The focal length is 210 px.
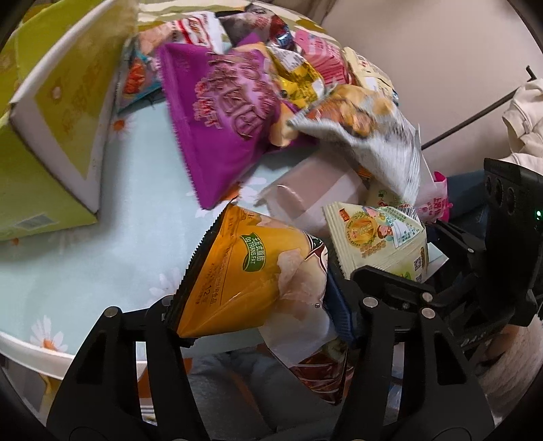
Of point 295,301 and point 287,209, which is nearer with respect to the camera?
point 295,301

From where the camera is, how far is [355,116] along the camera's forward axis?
0.149 metres

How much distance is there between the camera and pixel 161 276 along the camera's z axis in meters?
0.127

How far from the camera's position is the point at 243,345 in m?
0.128

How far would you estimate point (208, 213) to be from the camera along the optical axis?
155 mm

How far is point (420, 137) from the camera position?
0.665 metres

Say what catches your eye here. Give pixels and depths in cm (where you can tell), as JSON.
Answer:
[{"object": "worktop", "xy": [102, 244], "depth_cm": 11.7}, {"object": "orange snack bag", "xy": [251, 275], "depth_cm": 7.9}, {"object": "open box", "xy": [51, 136]}]

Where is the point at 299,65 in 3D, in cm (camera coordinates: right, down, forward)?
(3.1, -15.4, 18.6)

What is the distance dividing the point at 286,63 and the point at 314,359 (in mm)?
247

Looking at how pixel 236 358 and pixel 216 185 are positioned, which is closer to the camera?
pixel 216 185

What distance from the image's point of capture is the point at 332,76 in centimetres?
22.8

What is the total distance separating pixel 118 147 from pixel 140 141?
0.073ft

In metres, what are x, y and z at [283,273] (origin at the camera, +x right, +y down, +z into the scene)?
(0.005, 0.027, 0.083)

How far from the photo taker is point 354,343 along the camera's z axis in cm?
6.1

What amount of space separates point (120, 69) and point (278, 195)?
21.5 centimetres

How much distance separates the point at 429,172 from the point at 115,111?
406 mm

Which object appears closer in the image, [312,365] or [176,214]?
[312,365]

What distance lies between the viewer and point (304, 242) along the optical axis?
0.097 metres
